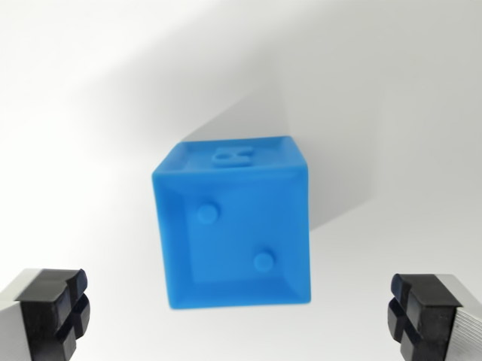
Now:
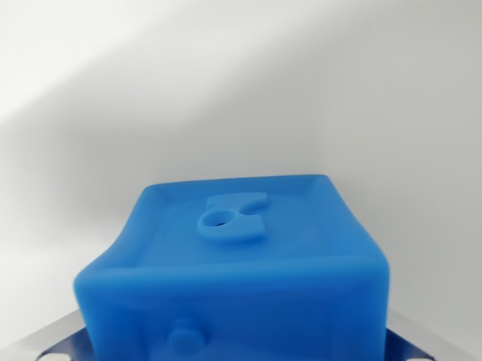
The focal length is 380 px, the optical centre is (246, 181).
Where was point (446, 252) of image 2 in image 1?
[368, 187]
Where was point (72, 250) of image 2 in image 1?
[128, 186]
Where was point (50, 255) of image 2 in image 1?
[114, 190]
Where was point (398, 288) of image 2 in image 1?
[338, 212]
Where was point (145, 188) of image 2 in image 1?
[177, 143]
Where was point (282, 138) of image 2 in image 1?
[262, 112]
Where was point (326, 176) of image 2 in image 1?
[290, 136]
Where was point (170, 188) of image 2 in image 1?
[192, 144]
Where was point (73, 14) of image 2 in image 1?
[134, 37]
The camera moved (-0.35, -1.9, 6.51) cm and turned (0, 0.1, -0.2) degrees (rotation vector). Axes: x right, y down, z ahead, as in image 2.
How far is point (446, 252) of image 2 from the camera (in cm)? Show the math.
Same point in image 1: (368, 187)
Lens distortion: small
With the camera's turn undone = (368, 187) rotated by (0, -0.1, 0.2) degrees = (367, 187)
Shift in x = 367 - 446 = -79 px
Pixels from centre = 367 - 246 = 121 px
Depth = (focal length * move right - pixels from centre * move ahead) / shift = (380 * (-0.35) - 121 * 6.51) / (-79) = (-133 - 787.71) / (-79) = -920.71 / (-79) = 11.7 cm
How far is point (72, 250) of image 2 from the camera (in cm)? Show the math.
Same point in image 1: (128, 186)
Lens distortion: small
With the camera's turn undone = (128, 186) rotated by (0, -0.1, 0.2) degrees = (127, 186)
Shift in y = 186 - 250 = -64 px
Pixels from centre = 186 - 181 = 5 px
Depth = (focal length * move down - pixels from centre * move ahead) / shift = (380 * (-1.9) - 5 * 6.51) / (-64) = (-722 - 32.55) / (-64) = -754.55 / (-64) = 11.8 cm
